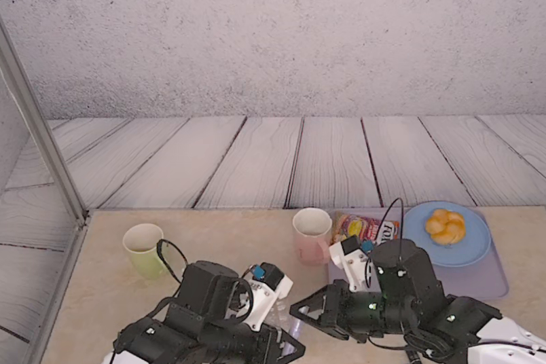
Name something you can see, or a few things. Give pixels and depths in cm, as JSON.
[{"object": "pink mug", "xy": [310, 226], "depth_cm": 107.2}, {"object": "bread roll", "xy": [445, 227], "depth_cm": 115.0}]
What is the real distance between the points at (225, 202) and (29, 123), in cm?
45.0
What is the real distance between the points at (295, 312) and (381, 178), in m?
0.561
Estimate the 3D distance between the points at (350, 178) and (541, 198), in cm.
47.9
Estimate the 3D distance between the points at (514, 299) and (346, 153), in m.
0.474
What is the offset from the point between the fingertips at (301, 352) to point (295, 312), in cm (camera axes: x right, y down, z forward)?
-0.8, -6.1, -1.8
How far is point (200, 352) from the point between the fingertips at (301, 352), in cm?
20.6
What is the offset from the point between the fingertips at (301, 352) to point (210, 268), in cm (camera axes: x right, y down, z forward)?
-11.3, -12.9, -13.2
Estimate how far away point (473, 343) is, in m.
0.559
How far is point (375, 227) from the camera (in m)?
1.152
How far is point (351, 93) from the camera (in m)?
1.037
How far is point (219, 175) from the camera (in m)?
1.194
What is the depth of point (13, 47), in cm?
95.2
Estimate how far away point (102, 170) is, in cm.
118.4
